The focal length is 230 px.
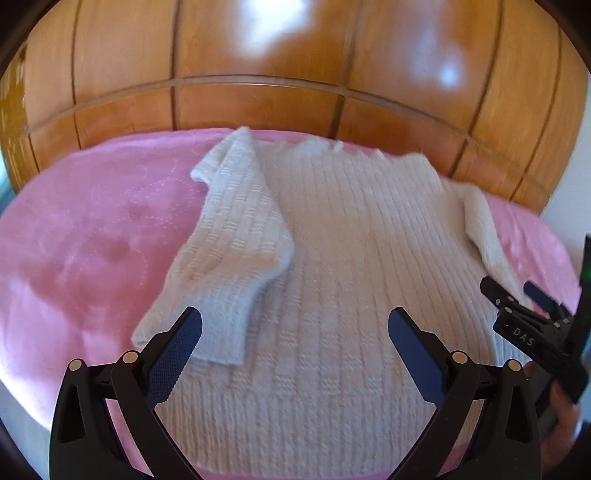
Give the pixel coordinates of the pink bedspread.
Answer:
(85,251)

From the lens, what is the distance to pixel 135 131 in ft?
1.41

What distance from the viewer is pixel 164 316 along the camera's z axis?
0.429 ft

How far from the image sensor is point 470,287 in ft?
0.70

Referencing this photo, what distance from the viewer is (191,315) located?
3.67 inches

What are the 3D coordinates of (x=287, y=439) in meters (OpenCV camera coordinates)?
(-0.006, 0.123, 0.107)

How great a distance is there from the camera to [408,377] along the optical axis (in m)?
0.14

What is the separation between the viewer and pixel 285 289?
0.621ft

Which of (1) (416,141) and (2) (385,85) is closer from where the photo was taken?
(2) (385,85)

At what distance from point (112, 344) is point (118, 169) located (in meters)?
0.33

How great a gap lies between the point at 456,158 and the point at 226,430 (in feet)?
2.49

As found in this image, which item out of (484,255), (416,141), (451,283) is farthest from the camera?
(416,141)

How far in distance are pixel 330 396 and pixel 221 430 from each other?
7.7 centimetres

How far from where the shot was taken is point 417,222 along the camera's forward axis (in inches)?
11.42

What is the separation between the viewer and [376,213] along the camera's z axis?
0.922 ft

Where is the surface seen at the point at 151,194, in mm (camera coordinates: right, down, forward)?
(-202, -72, 266)

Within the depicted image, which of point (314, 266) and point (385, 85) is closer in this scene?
point (314, 266)

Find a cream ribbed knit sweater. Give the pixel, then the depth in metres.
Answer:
(344, 266), 0.214 metres

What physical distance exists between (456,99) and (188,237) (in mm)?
668
